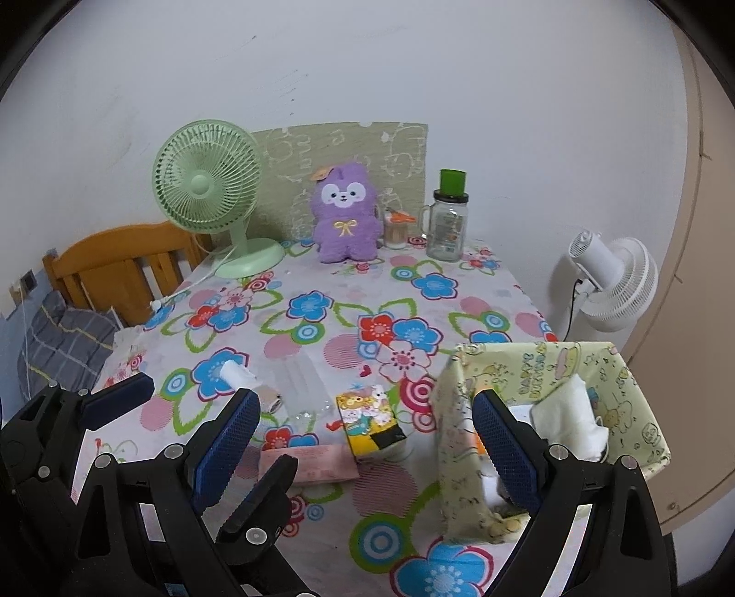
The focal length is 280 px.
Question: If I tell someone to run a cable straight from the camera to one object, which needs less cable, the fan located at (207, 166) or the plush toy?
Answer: The fan.

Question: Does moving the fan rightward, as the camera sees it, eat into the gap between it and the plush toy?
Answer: Yes.

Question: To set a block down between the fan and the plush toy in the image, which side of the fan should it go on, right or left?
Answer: Right.

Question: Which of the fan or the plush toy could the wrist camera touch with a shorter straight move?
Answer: The fan.

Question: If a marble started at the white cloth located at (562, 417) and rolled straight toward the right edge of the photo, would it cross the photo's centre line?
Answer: No.

